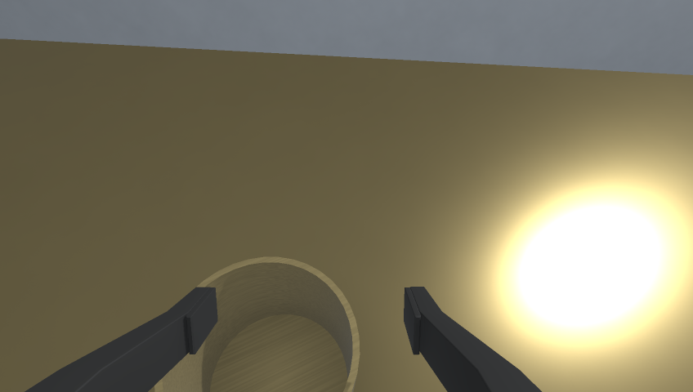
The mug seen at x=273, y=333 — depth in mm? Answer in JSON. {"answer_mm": 228}
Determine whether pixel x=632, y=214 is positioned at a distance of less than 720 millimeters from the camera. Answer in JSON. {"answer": true}
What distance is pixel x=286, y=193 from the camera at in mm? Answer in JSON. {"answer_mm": 300}
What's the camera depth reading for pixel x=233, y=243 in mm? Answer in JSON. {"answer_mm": 271}
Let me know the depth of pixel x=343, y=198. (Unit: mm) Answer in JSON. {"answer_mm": 299}
